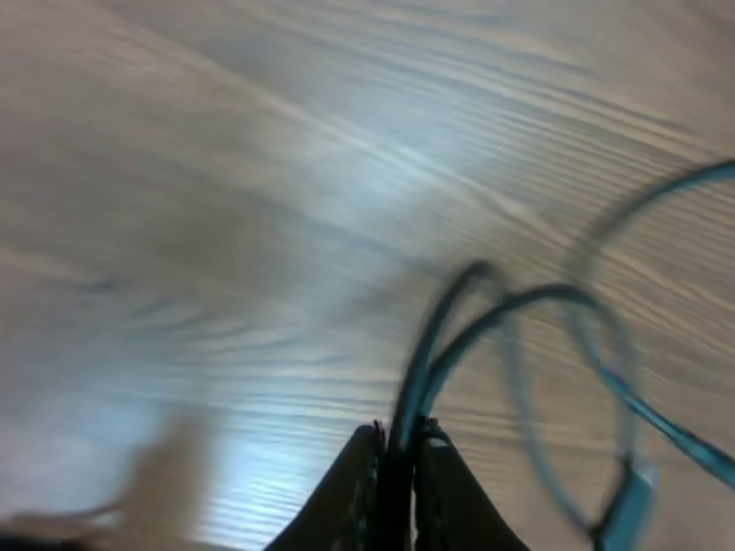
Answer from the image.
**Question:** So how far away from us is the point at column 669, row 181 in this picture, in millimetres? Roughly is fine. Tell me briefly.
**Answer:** It's 413mm away.

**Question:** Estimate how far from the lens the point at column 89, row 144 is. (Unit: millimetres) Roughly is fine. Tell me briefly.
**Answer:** 337mm, roughly.

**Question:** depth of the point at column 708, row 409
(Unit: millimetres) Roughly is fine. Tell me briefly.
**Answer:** 467mm from the camera.

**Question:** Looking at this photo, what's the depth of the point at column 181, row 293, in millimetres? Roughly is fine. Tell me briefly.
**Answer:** Somewhere near 364mm.

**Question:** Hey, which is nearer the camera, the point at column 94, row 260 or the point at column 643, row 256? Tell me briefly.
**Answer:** The point at column 94, row 260 is nearer the lens.

